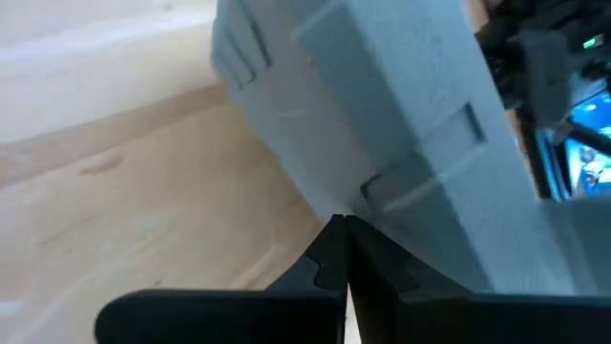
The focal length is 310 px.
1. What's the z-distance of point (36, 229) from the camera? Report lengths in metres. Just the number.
0.120
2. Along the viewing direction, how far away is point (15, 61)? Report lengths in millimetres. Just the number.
121
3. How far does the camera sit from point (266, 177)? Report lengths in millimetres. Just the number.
191
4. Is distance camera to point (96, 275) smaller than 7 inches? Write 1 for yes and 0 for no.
1
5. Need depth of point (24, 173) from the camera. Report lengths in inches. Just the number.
4.7
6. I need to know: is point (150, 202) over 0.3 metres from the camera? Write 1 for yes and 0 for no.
0
